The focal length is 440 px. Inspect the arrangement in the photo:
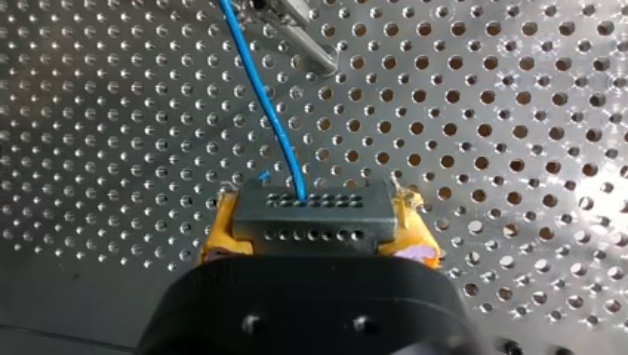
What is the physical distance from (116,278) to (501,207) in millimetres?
282

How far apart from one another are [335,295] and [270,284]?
0.49 inches

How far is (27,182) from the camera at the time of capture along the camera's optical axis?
35.3cm

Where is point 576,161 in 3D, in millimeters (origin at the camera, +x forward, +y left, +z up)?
(263, -153, 16)

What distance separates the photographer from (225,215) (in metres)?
0.129

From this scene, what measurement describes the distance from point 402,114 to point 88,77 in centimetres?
23.0

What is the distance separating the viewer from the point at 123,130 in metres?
0.332

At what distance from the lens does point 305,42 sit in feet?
0.770

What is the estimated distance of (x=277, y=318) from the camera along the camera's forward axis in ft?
0.249

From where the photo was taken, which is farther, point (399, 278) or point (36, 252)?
point (36, 252)

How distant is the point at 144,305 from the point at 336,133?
7.71 inches

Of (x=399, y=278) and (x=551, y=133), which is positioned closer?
(x=399, y=278)

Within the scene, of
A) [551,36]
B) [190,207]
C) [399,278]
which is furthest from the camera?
[190,207]

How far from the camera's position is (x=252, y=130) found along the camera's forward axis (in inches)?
12.14

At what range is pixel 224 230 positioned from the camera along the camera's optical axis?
4.84 inches

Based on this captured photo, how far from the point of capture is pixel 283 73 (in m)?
0.298

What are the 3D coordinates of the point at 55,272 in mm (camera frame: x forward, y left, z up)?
(357, 207, -66)

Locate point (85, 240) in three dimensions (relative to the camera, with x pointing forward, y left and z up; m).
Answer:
(0.347, 0.179, -0.039)

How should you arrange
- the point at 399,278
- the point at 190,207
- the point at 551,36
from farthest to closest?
the point at 190,207
the point at 551,36
the point at 399,278

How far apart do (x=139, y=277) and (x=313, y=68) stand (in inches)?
7.93

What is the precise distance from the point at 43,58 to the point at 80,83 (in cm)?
3.7

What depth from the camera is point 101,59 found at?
0.327m
